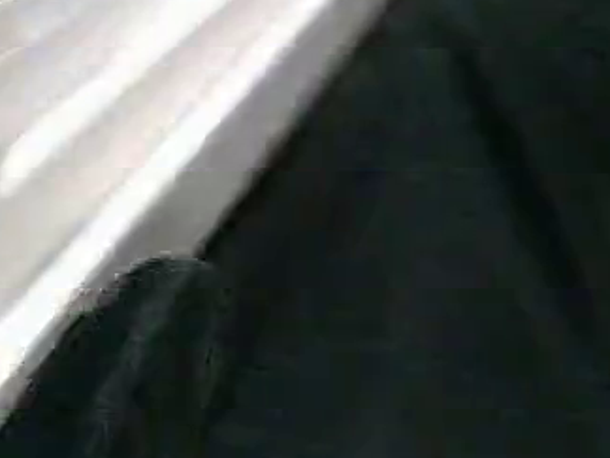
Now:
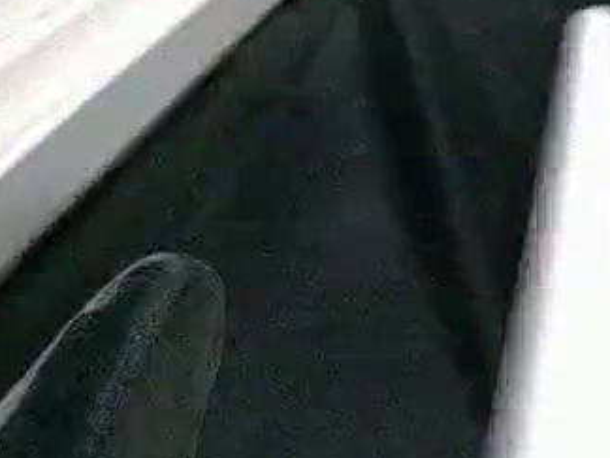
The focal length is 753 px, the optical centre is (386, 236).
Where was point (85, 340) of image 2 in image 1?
on the gripper
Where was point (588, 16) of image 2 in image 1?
out of view
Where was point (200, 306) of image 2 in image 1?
on the gripper
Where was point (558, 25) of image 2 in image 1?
out of view
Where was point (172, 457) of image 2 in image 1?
on the gripper
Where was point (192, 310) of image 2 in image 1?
on the gripper
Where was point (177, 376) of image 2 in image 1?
on the gripper
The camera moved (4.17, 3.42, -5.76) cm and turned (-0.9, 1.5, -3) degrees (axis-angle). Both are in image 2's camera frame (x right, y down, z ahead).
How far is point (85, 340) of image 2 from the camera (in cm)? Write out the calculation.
Same point in image 1: it moves with the camera, so can't triangulate
Depth ~ 7.5 cm
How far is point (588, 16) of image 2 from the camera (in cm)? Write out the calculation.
Same point in image 1: out of view, so can't triangulate
Depth ~ 42.8 cm
